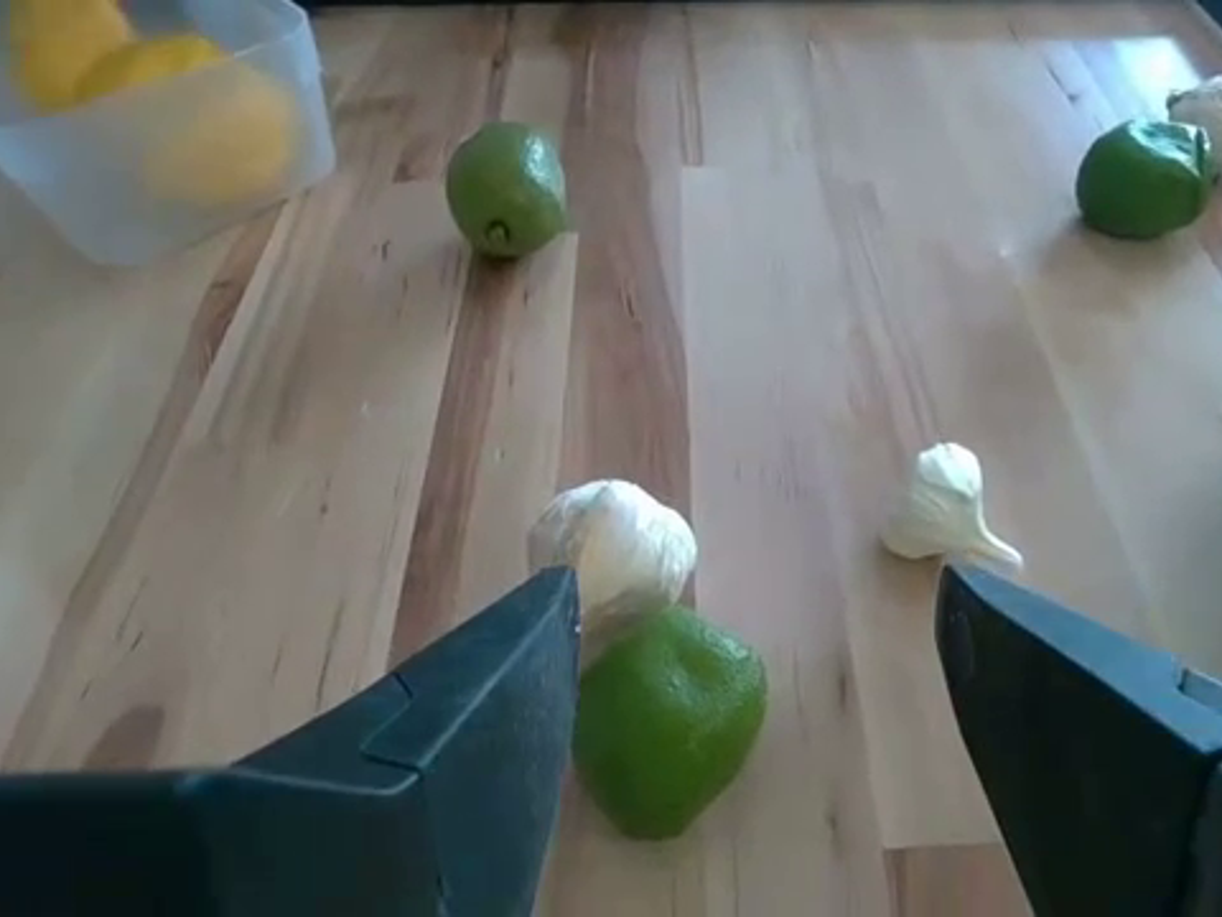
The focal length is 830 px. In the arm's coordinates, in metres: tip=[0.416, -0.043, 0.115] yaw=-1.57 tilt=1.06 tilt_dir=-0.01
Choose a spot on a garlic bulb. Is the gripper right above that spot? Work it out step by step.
Garlic bulb: pixel (614, 541)
Spot straight below the gripper: (735, 855)
Offset right in the picture ≈ -0.031 m
Offset up in the picture ≈ 0.065 m
Picture right, in the arm's axes = (cos(yaw), sin(yaw)) = (cos(-1.57), sin(-1.57)) = (0.001, -1.000)
Picture up, in the arm's axes = (-sin(yaw), cos(yaw)) = (1.000, 0.001)
Move = offset right × picture right + offset up × picture up = -0.031 × (0.001, -1.000) + 0.065 × (1.000, 0.001) = (0.065, 0.031) m
Target = tip + move = (0.416, -0.043) + (0.065, 0.031) = (0.481, -0.012) m
Length of the move = √(0.065² + 0.031²) = 0.072 m
Lined up (within 0.02 m)? 0.072 ≥ 0.02, so no
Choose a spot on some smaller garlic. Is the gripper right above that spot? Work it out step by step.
Smaller garlic: pixel (950, 505)
Spot straight below the gripper: (735, 855)
Offset right in the picture ≈ 0.062 m
Offset up in the picture ≈ 0.085 m
Picture right, in the arm's axes = (cos(yaw), sin(yaw)) = (cos(-1.57), sin(-1.57)) = (0.001, -1.000)
Picture up, in the arm's axes = (-sin(yaw), cos(yaw)) = (1.000, 0.001)
Move = offset right × picture right + offset up × picture up = 0.062 × (0.001, -1.000) + 0.085 × (1.000, 0.001) = (0.085, -0.062) m
Target = tip + move = (0.416, -0.043) + (0.085, -0.062) = (0.501, -0.105) m
Length of the move = √(0.085² + (-0.062)²) = 0.105 m
Lined up (within 0.02 m)? 0.105 ≥ 0.02, so no
